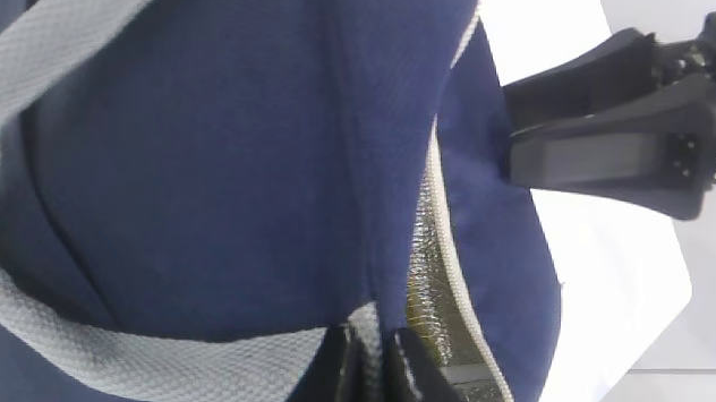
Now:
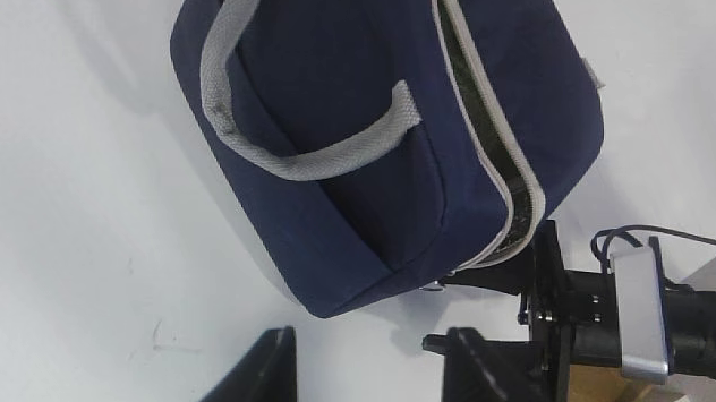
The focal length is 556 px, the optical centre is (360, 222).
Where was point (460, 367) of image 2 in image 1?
on the gripper
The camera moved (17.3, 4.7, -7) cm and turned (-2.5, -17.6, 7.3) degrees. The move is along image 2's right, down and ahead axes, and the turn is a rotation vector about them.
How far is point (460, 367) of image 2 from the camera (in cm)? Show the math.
In image 1: it moves with the camera, so can't triangulate
Estimated depth ≈ 10.2 cm
